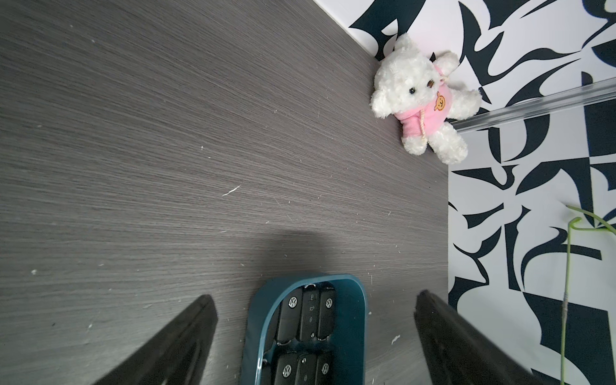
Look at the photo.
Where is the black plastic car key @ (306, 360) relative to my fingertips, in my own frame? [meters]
Move the gripper 0.008 m to the left, 0.238 m down and 0.096 m forward.
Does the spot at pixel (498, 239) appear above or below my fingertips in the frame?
In the frame, the spot at pixel (498, 239) is above the fingertips.
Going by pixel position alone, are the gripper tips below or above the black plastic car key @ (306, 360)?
The gripper tips appear above the black plastic car key @ (306, 360) in the photo.
